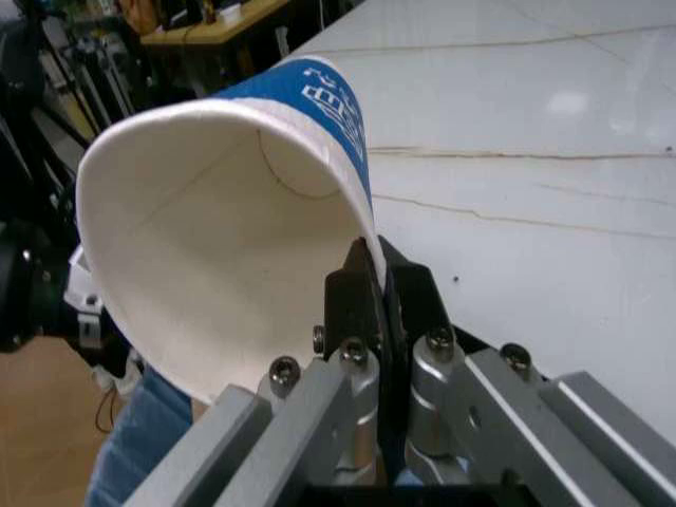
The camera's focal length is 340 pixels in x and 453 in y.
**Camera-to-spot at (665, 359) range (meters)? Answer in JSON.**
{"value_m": 0.222}

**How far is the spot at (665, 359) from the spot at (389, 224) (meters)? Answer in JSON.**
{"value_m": 0.235}

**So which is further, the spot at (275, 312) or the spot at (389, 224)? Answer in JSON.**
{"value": "spot at (389, 224)"}

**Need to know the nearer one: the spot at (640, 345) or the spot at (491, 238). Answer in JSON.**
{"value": "spot at (640, 345)"}

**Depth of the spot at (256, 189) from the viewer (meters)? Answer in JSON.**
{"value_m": 0.196}

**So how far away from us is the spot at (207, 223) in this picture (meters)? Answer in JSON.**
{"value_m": 0.184}

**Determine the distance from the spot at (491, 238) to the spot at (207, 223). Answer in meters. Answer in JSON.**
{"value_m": 0.260}

